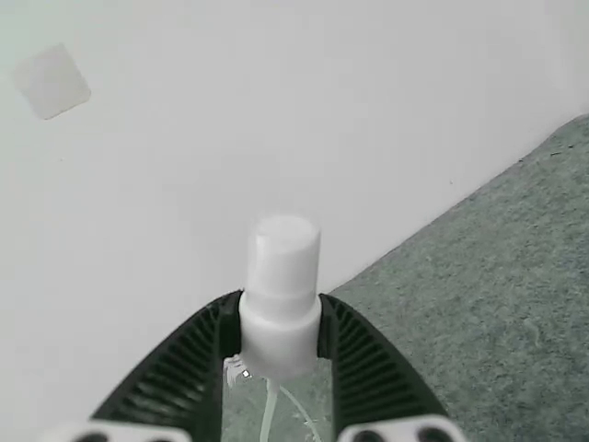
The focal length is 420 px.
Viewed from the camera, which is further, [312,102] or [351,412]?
[312,102]

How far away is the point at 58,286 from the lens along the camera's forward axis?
0.42m

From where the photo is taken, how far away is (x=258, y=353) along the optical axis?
4.70 inches

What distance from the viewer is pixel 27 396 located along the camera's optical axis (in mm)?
450

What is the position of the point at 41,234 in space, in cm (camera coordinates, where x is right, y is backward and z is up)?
(-23.4, -39.4, -1.4)

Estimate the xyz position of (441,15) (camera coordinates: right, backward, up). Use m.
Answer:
(0.137, -0.378, 0.185)

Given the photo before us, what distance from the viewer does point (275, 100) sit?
380 millimetres

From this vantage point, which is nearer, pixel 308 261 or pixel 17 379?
pixel 308 261

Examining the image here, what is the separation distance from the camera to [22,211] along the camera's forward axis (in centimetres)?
38.1

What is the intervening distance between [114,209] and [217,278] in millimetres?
123

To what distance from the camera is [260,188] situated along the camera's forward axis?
0.41m

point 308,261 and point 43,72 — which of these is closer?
point 308,261

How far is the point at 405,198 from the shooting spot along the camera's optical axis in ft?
1.46

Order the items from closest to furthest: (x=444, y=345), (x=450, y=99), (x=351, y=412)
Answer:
(x=351, y=412), (x=444, y=345), (x=450, y=99)

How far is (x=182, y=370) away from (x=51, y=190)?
13.86 inches

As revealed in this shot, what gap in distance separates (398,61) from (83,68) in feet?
0.91

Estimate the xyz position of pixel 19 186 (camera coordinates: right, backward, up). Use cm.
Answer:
(-24.1, -37.3, 3.0)

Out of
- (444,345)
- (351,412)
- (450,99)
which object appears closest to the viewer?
(351,412)

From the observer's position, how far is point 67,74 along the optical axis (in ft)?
1.12

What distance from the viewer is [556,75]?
1.393 ft

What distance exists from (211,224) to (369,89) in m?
0.20

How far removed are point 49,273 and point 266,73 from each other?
0.945ft

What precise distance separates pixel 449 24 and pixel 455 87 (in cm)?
5.9
